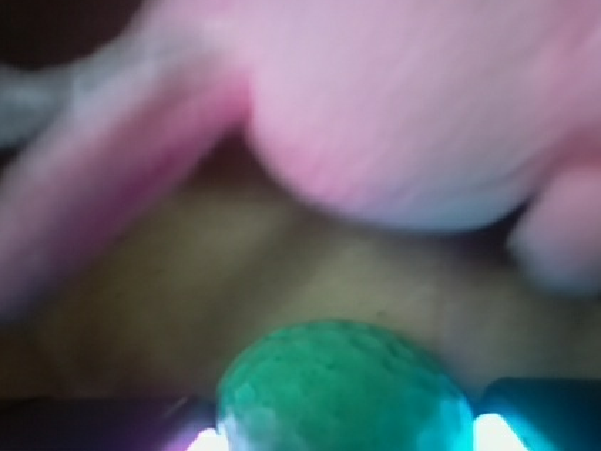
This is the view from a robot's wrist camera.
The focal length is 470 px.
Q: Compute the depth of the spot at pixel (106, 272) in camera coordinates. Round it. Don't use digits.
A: Nine centimetres
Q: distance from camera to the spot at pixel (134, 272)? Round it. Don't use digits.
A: Nine centimetres
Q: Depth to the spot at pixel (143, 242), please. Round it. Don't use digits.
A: Nine centimetres
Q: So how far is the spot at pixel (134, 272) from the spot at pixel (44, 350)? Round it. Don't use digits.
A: Three centimetres
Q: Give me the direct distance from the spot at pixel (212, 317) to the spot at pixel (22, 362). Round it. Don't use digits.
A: Four centimetres
